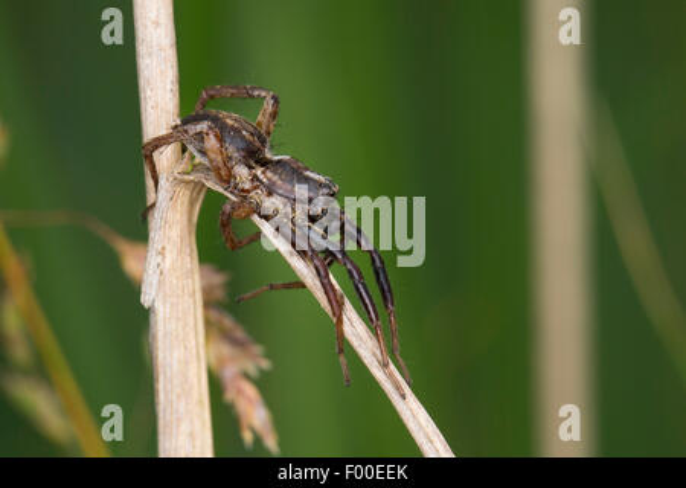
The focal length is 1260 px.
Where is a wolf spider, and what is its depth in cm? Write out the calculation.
Pixel: (275, 189)
Edge pixels: (195, 104), (409, 382)
Size in pixels = √((409 - 195)² + (382 - 104)²) = 351 px
Physical size ≈ 2.0 cm
Depth = focal length × physical size / size in pixels = 1260 × 2.0 / 351 = 7.2 cm
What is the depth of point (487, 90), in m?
0.082
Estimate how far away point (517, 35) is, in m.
0.082
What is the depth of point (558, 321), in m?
0.082
